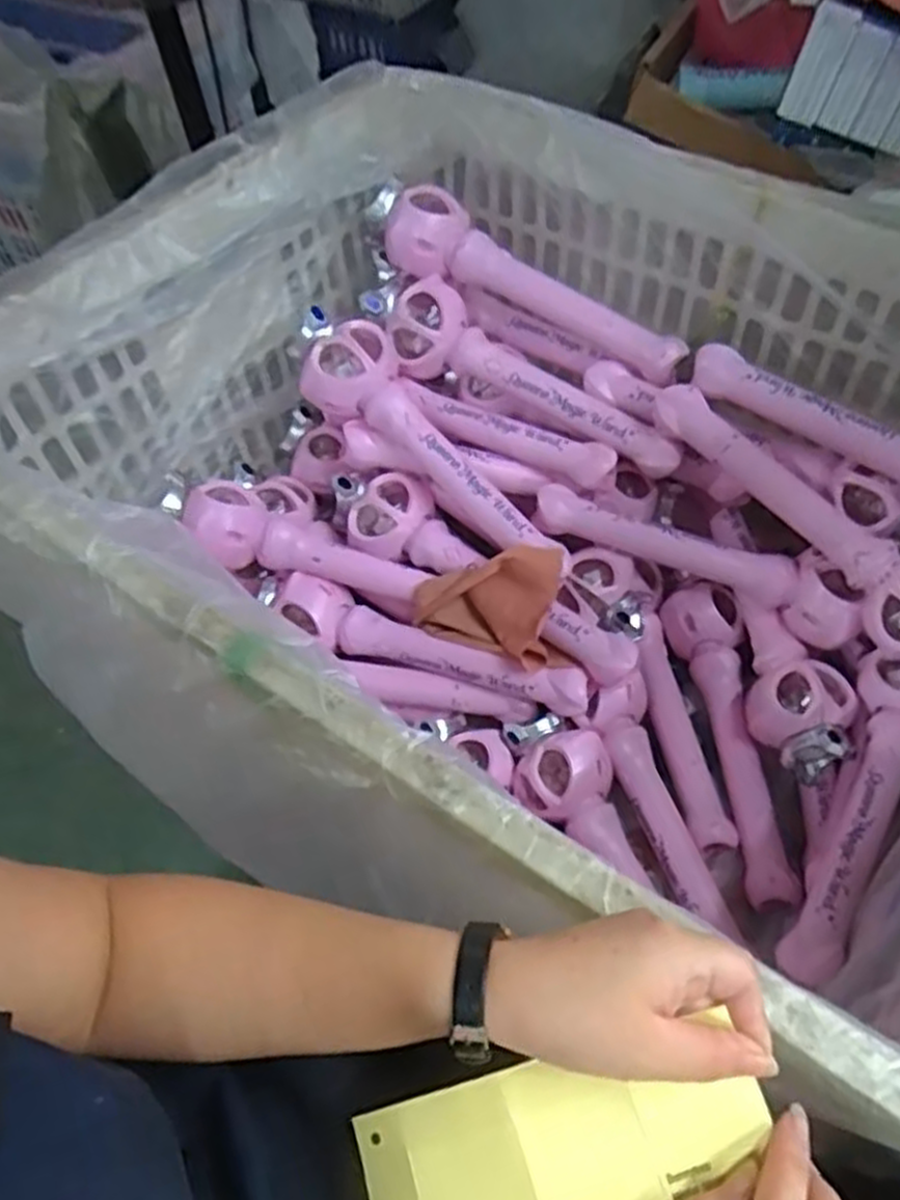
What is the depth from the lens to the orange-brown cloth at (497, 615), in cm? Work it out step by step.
Opposite edges: (411, 600), (555, 599)
True size across the view ~ 14.1 cm
Size in pixels = sqrt((555 - 411)**2 + (600 - 599)**2) = 144 px
Focal length ~ 830 px
Depth = focal length * true size / size in pixels = 830 * 14.1 / 144 = 81.3 cm
